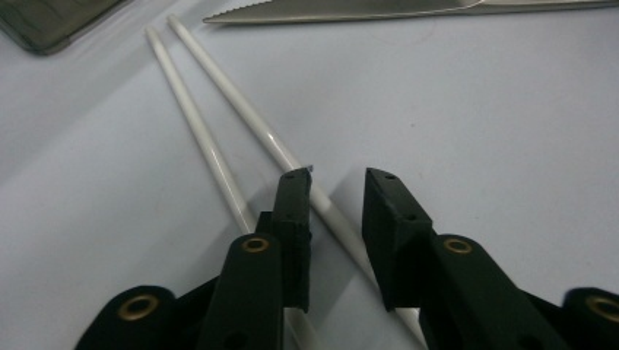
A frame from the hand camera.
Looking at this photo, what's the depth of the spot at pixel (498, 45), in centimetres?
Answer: 14.9 cm
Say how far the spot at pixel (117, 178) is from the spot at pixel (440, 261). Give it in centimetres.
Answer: 11.1 cm
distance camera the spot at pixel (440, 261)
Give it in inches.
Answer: 2.5 in
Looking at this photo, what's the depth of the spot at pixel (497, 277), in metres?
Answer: 0.059 m
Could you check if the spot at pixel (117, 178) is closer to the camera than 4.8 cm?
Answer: no
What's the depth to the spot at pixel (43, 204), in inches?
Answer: 4.3 in
